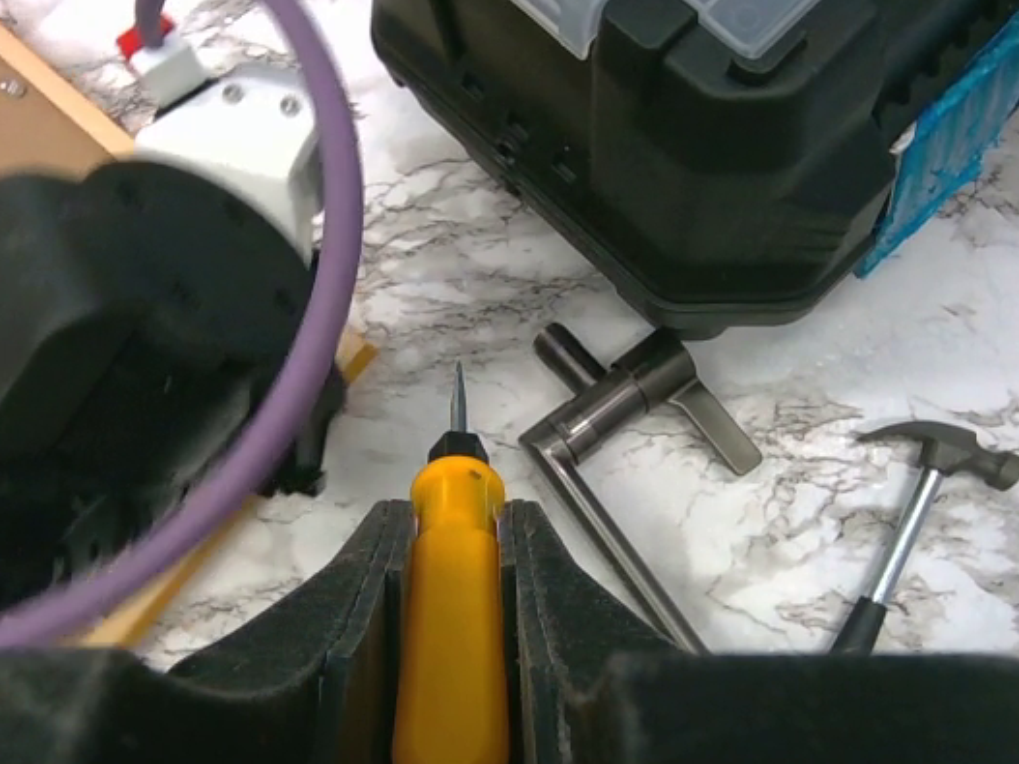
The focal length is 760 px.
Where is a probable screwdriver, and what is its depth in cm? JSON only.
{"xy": [453, 728], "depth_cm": 9.5}
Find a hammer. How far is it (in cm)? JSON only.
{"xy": [950, 451], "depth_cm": 33.1}
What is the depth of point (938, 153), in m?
0.239
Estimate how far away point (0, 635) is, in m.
0.126
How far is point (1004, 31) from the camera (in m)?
0.227
